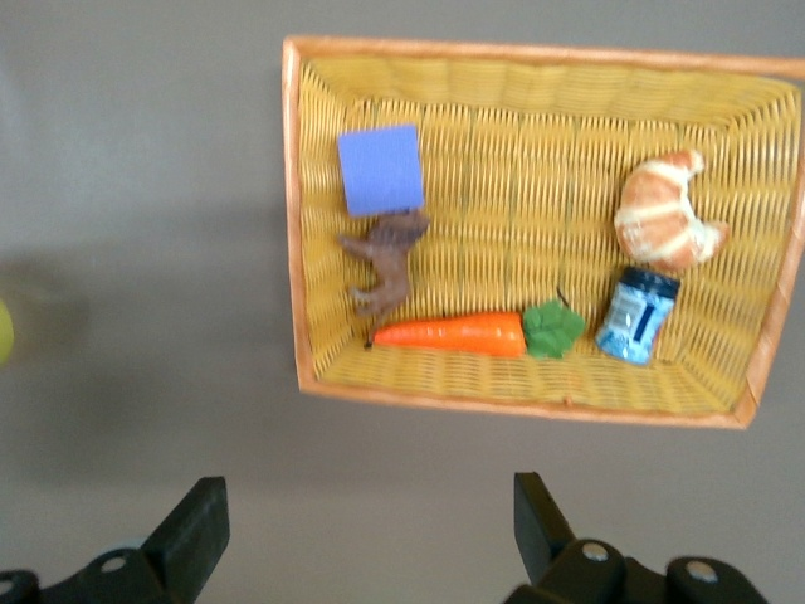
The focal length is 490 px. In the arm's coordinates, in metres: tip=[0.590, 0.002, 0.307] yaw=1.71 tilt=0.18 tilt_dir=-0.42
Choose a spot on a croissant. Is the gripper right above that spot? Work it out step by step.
Croissant: pixel (658, 227)
Spot straight below the gripper: (420, 283)
Error right in the image: about 0.191 m
Error up in the image: about 0.058 m
Image right, in the arm's axes = (cos(yaw), sin(yaw)) = (cos(1.71), sin(1.71)) = (-0.139, 0.990)
Image up, in the arm's axes = (-sin(yaw), cos(yaw)) = (-0.990, -0.139)
Move = error right * image right + error up * image up = 0.191 * (-0.139, 0.990) + 0.058 * (-0.990, -0.139) = (-0.084, 0.181) m
Goal = tip + move = (0.590, 0.002) + (-0.084, 0.181) = (0.506, 0.183) m
Distance to move = sqrt((-0.084)^2 + 0.181^2) = 0.200 m
Lined up (within 0.02 m)? 0.200 >= 0.02, so no
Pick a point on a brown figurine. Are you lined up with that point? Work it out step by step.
Brown figurine: pixel (395, 233)
Spot straight below the gripper: (420, 283)
Error right in the image: about -0.020 m
Error up in the image: about 0.050 m
Image right, in the arm's axes = (cos(yaw), sin(yaw)) = (cos(1.71), sin(1.71)) = (-0.139, 0.990)
Image up, in the arm's axes = (-sin(yaw), cos(yaw)) = (-0.990, -0.139)
Move = error right * image right + error up * image up = -0.020 * (-0.139, 0.990) + 0.050 * (-0.990, -0.139) = (-0.047, -0.027) m
Goal = tip + move = (0.590, 0.002) + (-0.047, -0.027) = (0.543, -0.025) m
Distance to move = sqrt((-0.047)^2 + (-0.027)^2) = 0.054 m
Lined up (within 0.02 m)? 0.054 >= 0.02, so no
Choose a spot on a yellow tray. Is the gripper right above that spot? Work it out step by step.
Yellow tray: pixel (535, 132)
Spot straight below the gripper: (420, 283)
Error right in the image: about 0.097 m
Error up in the image: about 0.133 m
Image right, in the arm's axes = (cos(yaw), sin(yaw)) = (cos(1.71), sin(1.71)) = (-0.139, 0.990)
Image up, in the arm's axes = (-sin(yaw), cos(yaw)) = (-0.990, -0.139)
Move = error right * image right + error up * image up = 0.097 * (-0.139, 0.990) + 0.133 * (-0.990, -0.139) = (-0.145, 0.078) m
Goal = tip + move = (0.590, 0.002) + (-0.145, 0.078) = (0.445, 0.080) m
Distance to move = sqrt((-0.145)^2 + 0.078^2) = 0.165 m
Lined up (within 0.02 m)? 0.165 >= 0.02, so no
